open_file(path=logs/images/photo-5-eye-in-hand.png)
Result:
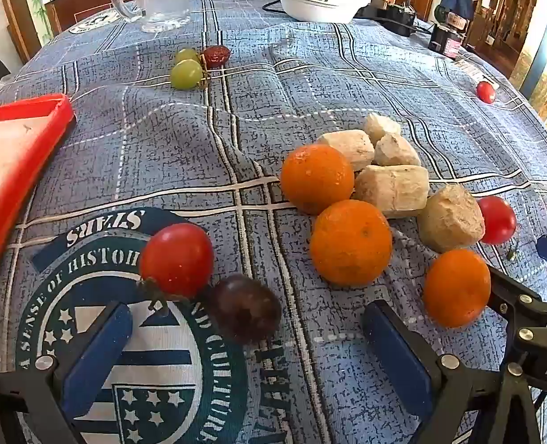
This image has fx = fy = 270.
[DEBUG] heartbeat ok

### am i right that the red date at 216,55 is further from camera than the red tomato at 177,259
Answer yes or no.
Yes.

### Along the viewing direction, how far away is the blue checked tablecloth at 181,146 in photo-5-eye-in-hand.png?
15.6 centimetres.

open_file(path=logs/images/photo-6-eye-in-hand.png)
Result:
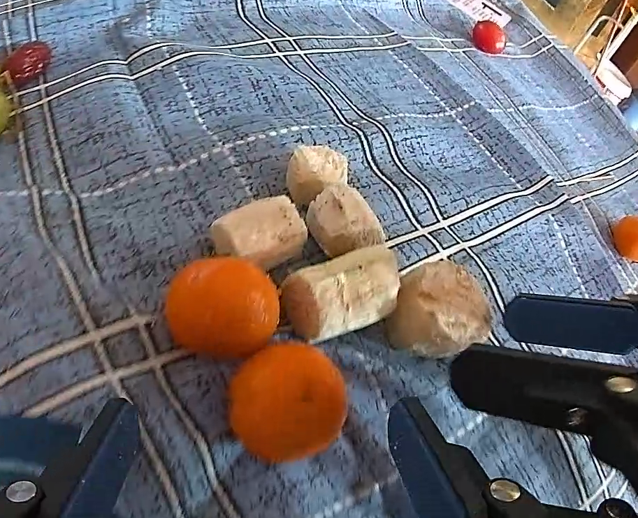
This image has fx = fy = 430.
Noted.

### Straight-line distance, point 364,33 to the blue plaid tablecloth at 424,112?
8.8 centimetres.

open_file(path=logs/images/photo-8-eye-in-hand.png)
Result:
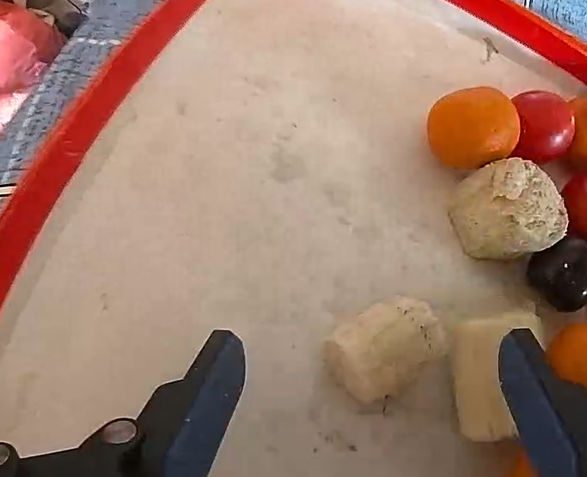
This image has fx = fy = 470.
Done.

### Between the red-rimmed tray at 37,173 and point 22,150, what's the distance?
4.3 centimetres.

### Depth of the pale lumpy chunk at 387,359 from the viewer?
12.4 centimetres.

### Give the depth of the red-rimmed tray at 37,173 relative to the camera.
12.0 centimetres.

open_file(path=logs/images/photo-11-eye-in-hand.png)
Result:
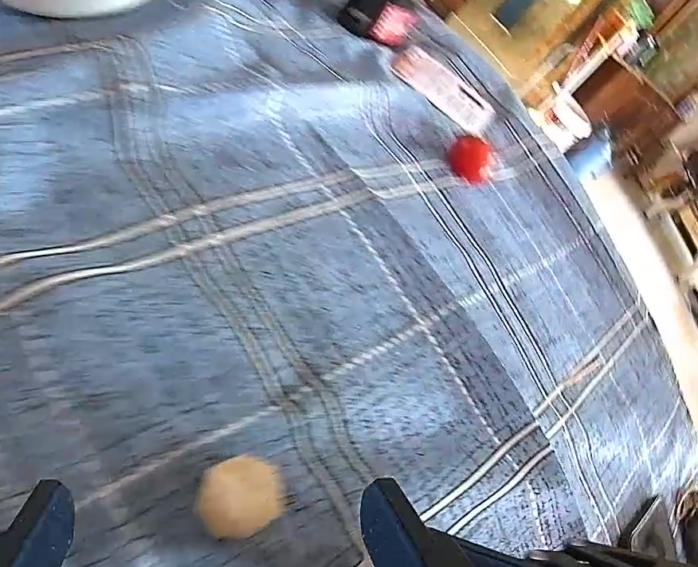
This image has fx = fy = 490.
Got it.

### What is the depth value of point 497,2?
190.4 centimetres.

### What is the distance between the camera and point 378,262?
23.7 centimetres.

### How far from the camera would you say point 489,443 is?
21.5 centimetres.

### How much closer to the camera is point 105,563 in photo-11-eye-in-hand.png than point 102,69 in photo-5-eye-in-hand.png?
10.0 centimetres.

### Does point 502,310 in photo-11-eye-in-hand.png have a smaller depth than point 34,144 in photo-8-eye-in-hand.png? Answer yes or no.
No.

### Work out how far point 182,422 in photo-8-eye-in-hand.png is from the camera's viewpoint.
8.2 centimetres.

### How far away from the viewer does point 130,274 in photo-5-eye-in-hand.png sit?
11.1 centimetres.

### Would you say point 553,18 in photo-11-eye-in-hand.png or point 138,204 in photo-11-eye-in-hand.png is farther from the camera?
Point 553,18 in photo-11-eye-in-hand.png.

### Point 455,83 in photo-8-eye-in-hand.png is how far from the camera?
19.7 centimetres.

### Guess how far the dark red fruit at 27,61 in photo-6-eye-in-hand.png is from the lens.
17.0 centimetres.

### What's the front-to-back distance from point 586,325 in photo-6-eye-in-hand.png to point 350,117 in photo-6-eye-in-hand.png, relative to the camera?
8.8 centimetres.

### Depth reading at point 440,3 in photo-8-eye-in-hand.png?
20.6 centimetres.

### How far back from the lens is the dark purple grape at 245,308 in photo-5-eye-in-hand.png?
9.3 centimetres.

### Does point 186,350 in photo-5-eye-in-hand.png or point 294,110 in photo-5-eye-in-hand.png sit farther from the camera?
Point 294,110 in photo-5-eye-in-hand.png.

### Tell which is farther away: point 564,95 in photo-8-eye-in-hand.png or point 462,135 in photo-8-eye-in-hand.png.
Point 564,95 in photo-8-eye-in-hand.png.

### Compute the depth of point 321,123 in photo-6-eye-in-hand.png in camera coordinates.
21.2 centimetres.

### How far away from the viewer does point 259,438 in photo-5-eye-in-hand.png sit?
8.1 centimetres.

